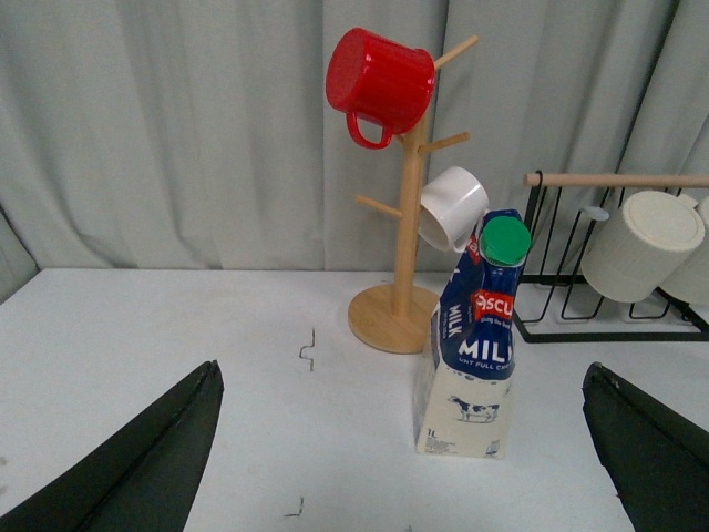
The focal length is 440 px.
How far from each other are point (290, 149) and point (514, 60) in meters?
0.25

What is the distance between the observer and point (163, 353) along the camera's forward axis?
47.7 centimetres

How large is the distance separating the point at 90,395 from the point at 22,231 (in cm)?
28.4

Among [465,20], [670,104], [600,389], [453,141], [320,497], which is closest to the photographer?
[600,389]

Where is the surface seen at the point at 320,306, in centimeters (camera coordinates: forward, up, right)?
(55.5, -4.1, -4.2)

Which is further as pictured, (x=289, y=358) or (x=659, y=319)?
(x=659, y=319)

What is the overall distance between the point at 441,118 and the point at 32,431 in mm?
495

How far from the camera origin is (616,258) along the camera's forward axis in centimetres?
43.9

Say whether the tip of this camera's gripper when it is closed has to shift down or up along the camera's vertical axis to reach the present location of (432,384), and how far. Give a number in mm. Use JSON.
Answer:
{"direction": "down", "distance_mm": 61}

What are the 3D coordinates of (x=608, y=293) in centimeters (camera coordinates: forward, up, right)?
(47.1, -2.1, 27.2)

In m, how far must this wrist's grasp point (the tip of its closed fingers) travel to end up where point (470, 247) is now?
0.25

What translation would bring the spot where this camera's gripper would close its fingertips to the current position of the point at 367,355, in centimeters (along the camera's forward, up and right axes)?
(37.8, -6.7, 0.5)

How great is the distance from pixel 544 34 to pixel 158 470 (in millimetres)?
515

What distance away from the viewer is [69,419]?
397mm

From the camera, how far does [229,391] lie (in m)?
0.43

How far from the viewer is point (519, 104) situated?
47.5 centimetres

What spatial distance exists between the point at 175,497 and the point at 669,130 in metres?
0.60

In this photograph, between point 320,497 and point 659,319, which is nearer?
point 320,497

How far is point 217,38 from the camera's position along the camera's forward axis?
0.43m

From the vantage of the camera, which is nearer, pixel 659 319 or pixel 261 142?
pixel 261 142

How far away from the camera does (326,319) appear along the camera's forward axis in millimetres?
530

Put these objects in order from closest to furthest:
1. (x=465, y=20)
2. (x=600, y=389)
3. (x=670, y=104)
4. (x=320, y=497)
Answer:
1. (x=600, y=389)
2. (x=320, y=497)
3. (x=465, y=20)
4. (x=670, y=104)

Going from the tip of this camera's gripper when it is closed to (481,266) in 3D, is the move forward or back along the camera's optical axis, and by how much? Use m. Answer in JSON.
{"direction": "forward", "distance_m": 0.180}

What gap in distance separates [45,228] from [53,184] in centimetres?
7.4

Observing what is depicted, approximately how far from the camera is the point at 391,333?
49.0cm

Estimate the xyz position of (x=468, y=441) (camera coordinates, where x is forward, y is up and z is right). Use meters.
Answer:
(0.352, -0.134, 0.091)

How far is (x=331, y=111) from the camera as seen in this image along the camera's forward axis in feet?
1.53
